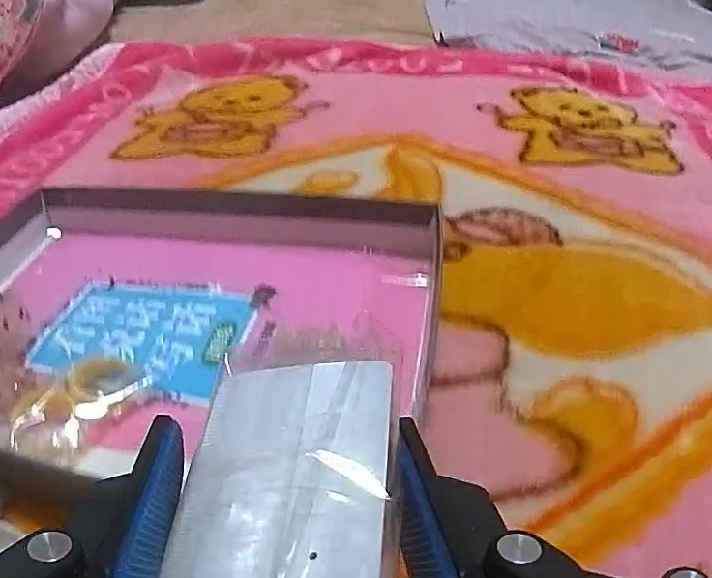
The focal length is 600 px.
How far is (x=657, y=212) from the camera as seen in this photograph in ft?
1.394

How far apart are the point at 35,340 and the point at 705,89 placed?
31.33 inches

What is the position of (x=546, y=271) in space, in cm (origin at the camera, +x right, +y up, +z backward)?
(12.2, 1.1, -36.7)

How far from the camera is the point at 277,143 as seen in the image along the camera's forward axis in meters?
0.523

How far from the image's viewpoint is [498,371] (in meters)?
0.301

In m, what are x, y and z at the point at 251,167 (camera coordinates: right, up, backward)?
(-0.087, 0.102, -0.487)

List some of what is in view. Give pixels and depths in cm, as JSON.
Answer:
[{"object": "white backing card", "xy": [280, 523], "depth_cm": 9.0}]

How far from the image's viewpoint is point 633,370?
0.295 m

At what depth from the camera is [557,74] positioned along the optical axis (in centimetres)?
65.9

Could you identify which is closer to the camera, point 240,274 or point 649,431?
point 649,431

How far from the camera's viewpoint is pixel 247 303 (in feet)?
1.113

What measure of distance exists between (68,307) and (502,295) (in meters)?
0.268

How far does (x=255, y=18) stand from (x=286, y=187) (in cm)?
68.9

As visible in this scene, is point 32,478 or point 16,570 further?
point 32,478

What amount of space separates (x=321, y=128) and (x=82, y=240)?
0.818 feet

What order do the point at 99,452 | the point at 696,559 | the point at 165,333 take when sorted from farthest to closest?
the point at 165,333 → the point at 99,452 → the point at 696,559

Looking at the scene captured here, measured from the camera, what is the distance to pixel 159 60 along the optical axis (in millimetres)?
681

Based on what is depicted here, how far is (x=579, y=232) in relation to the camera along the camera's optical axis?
402 millimetres
